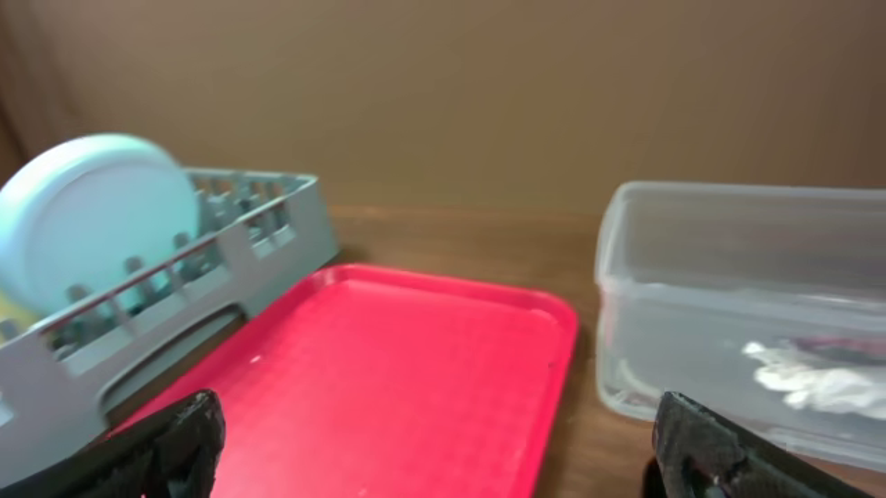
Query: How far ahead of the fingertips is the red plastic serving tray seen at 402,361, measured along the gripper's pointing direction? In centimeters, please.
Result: 23.9 centimeters
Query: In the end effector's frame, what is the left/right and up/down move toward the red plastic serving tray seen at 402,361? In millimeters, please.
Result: 33 millimeters to the left / 179 millimeters down
